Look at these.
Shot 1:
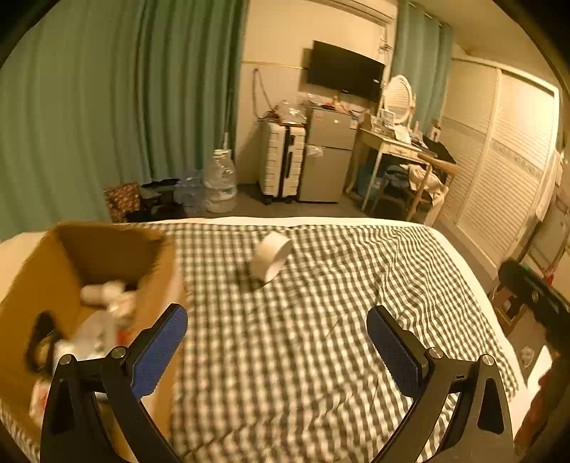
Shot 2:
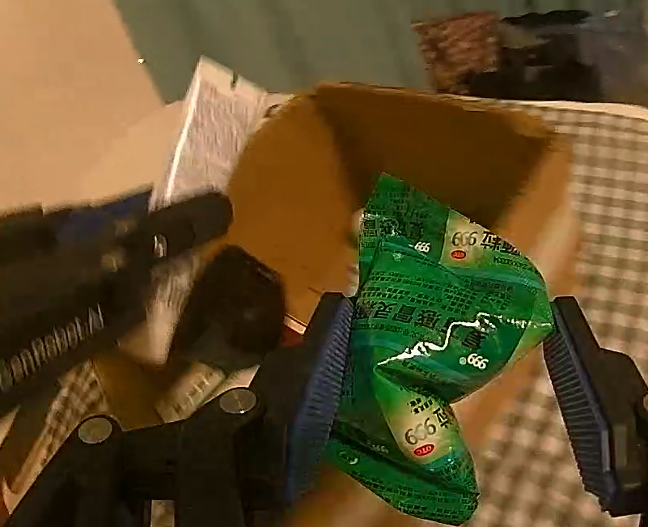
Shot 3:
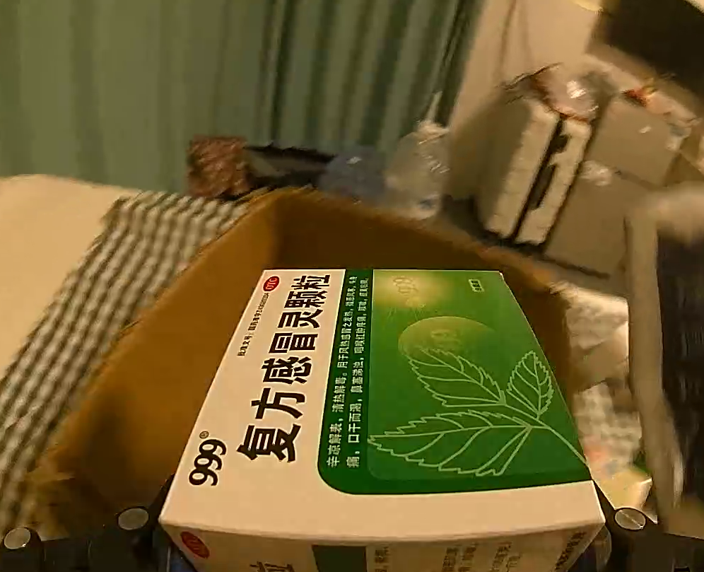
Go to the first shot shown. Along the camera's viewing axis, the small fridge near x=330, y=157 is 1.56m out.
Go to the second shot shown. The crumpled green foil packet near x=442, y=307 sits 0.11m from the camera.
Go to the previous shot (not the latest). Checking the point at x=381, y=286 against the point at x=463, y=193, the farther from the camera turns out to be the point at x=463, y=193.
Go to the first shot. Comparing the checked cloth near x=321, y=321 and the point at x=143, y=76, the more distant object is the point at x=143, y=76.
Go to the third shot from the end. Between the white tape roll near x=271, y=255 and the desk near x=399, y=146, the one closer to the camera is the white tape roll.
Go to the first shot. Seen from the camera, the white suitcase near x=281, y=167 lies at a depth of 1.57m.
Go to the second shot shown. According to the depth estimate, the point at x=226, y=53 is 0.98m from the camera.
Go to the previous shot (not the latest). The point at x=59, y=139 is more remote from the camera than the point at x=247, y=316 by 0.44m.
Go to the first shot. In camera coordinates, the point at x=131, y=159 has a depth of 1.47m.
